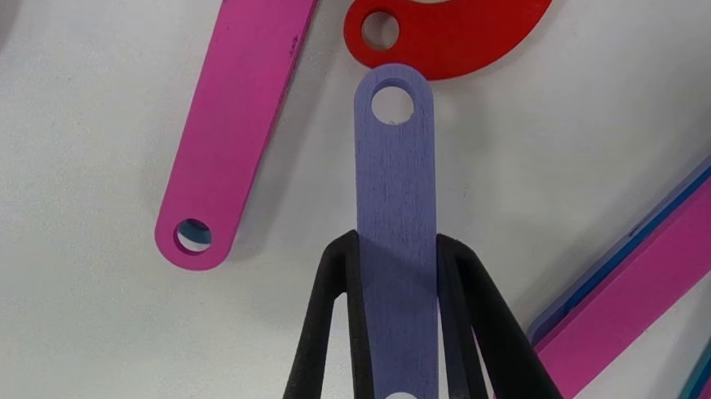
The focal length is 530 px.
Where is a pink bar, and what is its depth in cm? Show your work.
Pixel: (236, 123)
Endpoints: (191, 105), (271, 132)
Span in pixels = sqrt((271 - 191)^2 + (132 - 105)^2) = 84 px
True span ≈ 2.0 cm
Distance from the camera = focal length * true span / span in pixels = 530 * 2.0 / 84 = 12.6 cm
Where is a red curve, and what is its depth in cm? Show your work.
Pixel: (463, 28)
Endpoints: (344, 38), (533, 27)
Span in pixels = sqrt((533 - 344)^2 + (38 - 27)^2) = 189 px
True span ≈ 4.7 cm
Distance from the camera = focal length * true span / span in pixels = 530 * 4.7 / 189 = 13.2 cm
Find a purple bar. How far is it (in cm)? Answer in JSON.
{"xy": [395, 252], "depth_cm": 12.1}
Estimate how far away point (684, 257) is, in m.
0.146
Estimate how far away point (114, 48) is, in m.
0.131
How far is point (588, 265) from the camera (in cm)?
15.6
